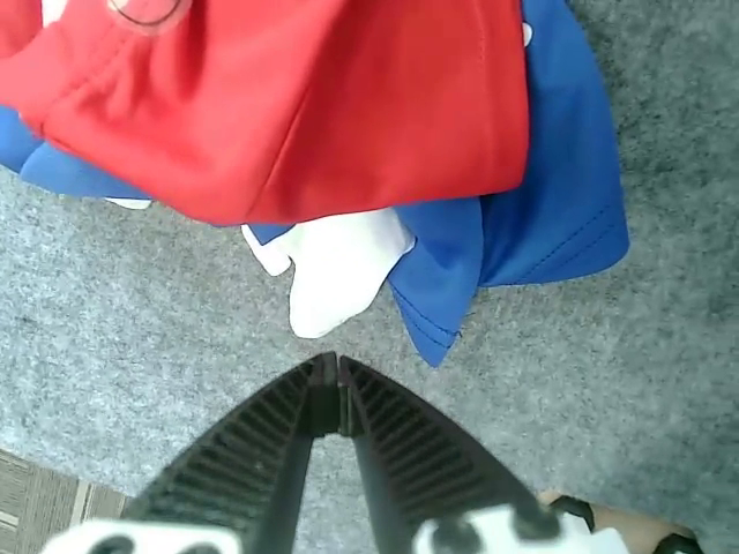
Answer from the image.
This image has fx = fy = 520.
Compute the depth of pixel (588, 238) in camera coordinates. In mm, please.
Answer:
184
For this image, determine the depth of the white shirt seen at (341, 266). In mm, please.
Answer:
198
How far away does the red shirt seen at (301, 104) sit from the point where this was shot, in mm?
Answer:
121
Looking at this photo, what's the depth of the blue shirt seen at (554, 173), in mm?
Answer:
186
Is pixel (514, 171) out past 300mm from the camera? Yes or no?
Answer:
no
